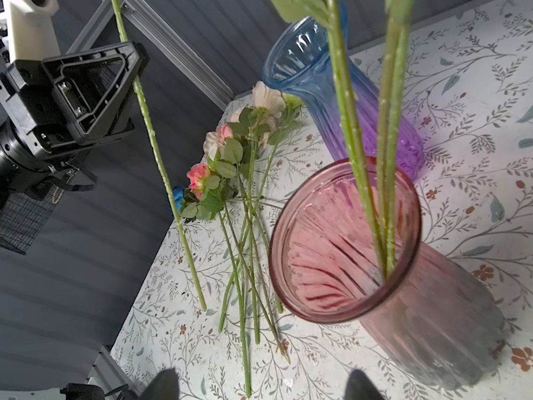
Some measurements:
If the gripper moved right, as seen from its wrist camera, would that carry it toward the vase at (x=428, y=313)? -> yes
Would a gripper starting at the left edge of the image have less or more risk of hitting the vase than one at the right edge? -> less
